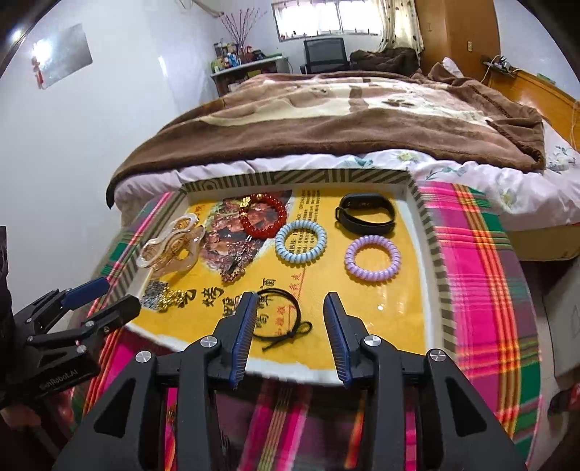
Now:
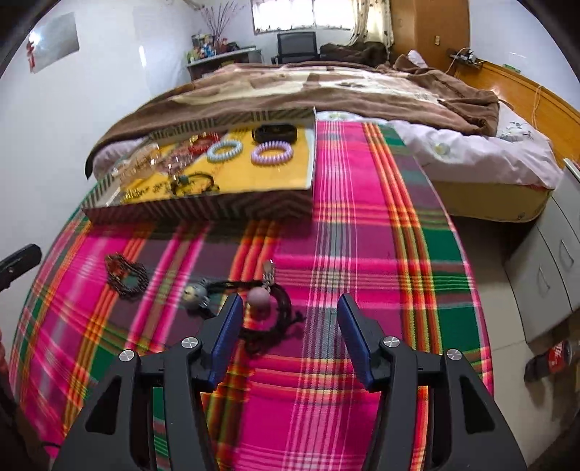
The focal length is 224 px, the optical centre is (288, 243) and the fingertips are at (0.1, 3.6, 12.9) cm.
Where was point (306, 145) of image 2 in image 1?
[408, 236]
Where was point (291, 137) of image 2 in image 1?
[390, 222]
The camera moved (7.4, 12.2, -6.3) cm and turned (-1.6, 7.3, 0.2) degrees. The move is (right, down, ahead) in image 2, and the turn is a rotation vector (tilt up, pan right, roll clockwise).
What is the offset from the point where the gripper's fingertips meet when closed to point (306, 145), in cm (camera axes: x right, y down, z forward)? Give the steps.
Same point in image 1: (408, 236)
Lens distortion: too large to triangulate
Depth ≈ 28.6 cm
Right of the camera ≈ 2.5 cm
Down from the camera ≈ -13.5 cm
Offset = (right, down, depth) - fingertips = (2.5, -13.5, 28.6) - (0.1, 3.6, 12.9) = (2.4, -17.1, 15.7) cm
Is that point where the fingertips would close? no
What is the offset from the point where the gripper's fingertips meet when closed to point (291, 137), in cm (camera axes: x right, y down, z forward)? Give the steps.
Same point in image 1: (390, 222)
Lens distortion: too large to triangulate
Depth ≈ 28.6 cm
Right of the camera ≈ 0.4 cm
Down from the camera ≈ -14.8 cm
Offset = (right, down, depth) - fingertips = (0.4, -14.8, 28.6) - (0.1, 3.6, 12.9) = (0.3, -18.4, 15.7) cm
Is that point where the fingertips would close? no
